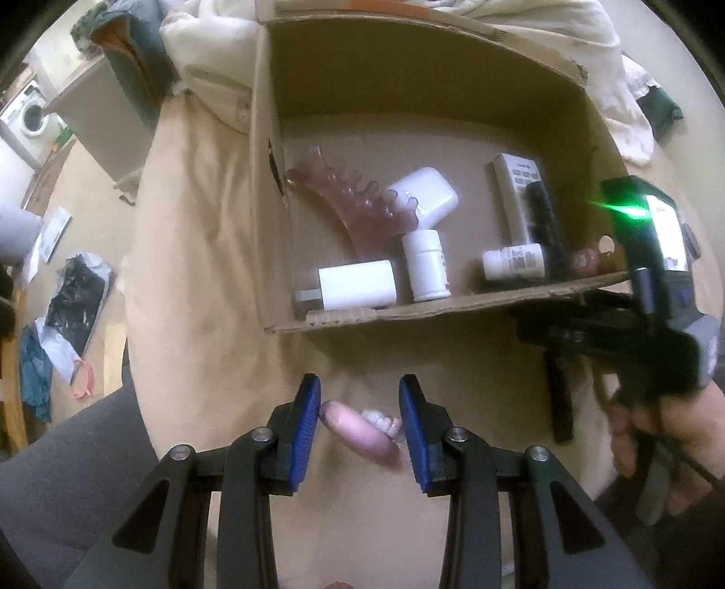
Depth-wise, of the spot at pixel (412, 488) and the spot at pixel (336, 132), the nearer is the spot at pixel (412, 488).
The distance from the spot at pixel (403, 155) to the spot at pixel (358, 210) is 7 cm.
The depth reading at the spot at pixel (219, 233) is 20 cm.
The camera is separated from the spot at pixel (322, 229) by 19 cm.
